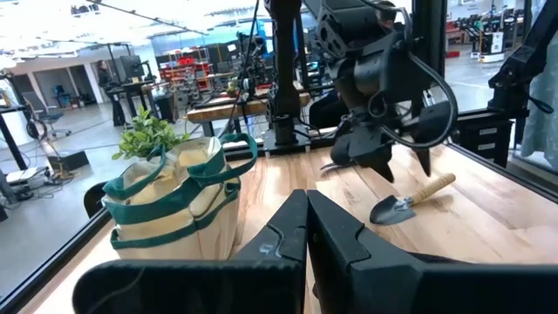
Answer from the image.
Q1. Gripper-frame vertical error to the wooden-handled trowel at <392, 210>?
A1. 18.0cm down

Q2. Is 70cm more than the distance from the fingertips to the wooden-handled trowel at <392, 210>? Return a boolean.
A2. True

